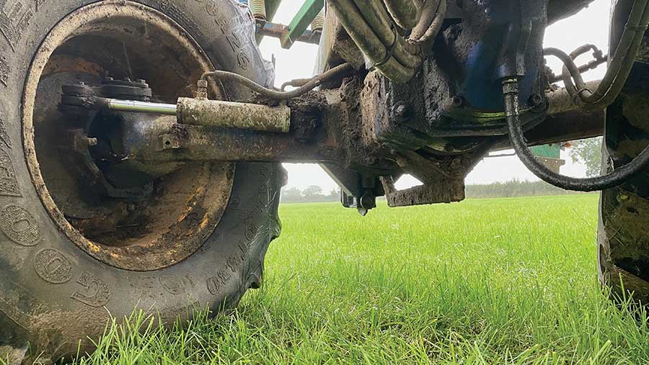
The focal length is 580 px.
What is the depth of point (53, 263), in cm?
133.3
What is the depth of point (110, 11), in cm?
151.8
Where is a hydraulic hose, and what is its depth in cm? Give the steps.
Pixel: (274, 92)
Edge pixels: (200, 80), (352, 68)
Size in pixels = √((352 − 200)² + (80 − 68)²) = 152 px
Real size ≈ 43.0 cm
Distance = focal length × real size ÷ size in pixels = 580 × 43.0 ÷ 152 = 164.1 cm
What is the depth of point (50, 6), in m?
1.375
